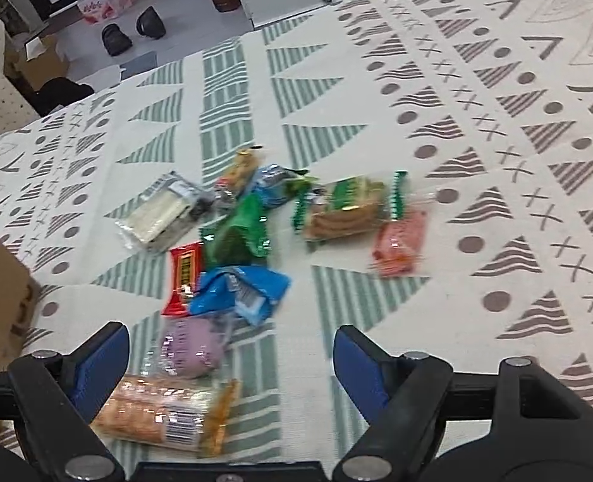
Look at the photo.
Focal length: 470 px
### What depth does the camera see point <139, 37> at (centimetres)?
192.5cm

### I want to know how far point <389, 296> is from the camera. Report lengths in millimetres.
291mm

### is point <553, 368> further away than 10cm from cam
yep

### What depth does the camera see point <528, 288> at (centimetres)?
26.2cm

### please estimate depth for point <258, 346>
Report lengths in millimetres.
290mm

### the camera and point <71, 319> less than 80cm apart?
yep

